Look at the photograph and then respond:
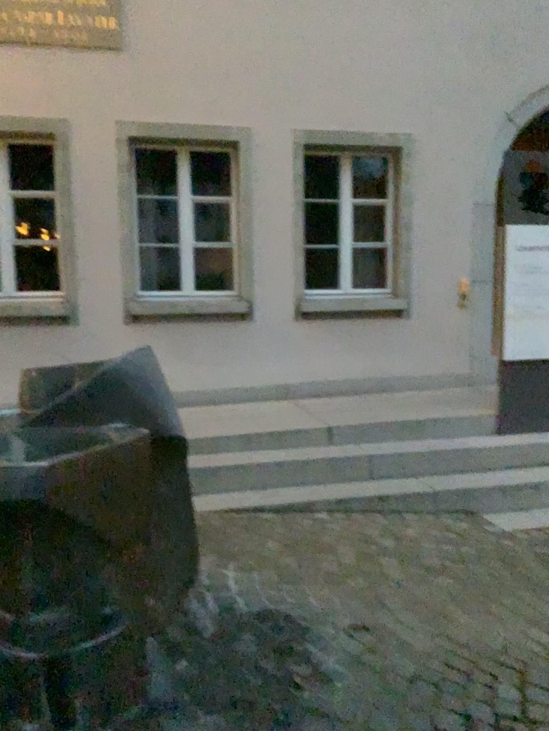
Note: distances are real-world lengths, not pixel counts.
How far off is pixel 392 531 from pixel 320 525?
0.39m

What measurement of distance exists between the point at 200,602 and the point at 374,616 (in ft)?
2.32

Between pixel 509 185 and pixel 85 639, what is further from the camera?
pixel 509 185

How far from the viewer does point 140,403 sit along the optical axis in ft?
6.77

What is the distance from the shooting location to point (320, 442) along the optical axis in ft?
13.7

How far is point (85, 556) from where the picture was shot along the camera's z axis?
1849mm

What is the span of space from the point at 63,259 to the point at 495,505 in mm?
3734

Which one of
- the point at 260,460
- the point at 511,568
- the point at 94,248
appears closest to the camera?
the point at 511,568

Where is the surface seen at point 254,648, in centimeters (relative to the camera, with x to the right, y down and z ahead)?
(-7, 102, 215)

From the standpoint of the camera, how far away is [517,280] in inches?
170

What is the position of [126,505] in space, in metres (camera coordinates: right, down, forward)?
(-0.46, 0.46, 1.92)

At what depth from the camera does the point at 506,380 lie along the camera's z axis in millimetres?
4441

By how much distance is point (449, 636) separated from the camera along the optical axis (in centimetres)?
238

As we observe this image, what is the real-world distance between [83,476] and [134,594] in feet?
1.96

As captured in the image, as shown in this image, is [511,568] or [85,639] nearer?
[85,639]

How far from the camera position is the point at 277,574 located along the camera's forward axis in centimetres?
277

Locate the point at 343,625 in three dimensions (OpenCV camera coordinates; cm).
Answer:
(27, 105, 239)

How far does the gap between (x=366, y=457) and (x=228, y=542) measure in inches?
54.7

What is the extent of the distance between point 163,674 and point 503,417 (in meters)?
3.26

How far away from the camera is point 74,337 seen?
195 inches

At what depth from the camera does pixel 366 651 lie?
87.6 inches

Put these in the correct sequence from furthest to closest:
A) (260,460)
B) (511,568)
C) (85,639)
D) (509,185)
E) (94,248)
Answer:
1. (94,248)
2. (509,185)
3. (260,460)
4. (511,568)
5. (85,639)
